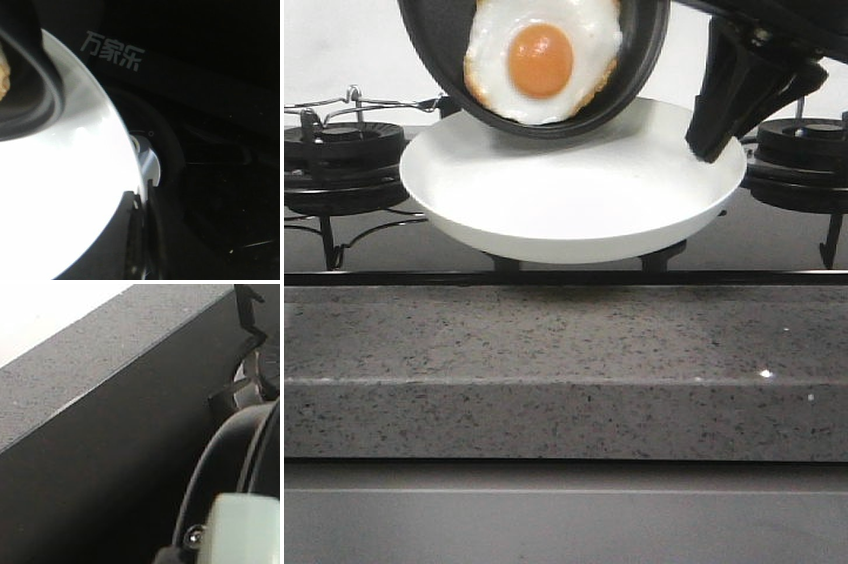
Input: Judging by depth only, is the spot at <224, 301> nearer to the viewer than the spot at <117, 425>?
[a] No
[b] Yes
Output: [a]
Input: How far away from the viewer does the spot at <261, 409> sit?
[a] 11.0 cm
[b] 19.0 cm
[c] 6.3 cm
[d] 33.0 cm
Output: [b]
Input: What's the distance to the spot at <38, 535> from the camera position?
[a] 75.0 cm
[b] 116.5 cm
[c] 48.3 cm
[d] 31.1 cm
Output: [c]
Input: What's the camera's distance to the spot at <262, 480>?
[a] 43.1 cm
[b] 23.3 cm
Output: [b]
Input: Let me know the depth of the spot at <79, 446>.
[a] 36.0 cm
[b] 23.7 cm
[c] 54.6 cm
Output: [c]
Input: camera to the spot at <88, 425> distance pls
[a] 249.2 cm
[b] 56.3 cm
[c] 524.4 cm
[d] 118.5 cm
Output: [b]
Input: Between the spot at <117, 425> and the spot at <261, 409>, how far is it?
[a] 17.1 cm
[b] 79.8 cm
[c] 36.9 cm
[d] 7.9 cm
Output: [c]
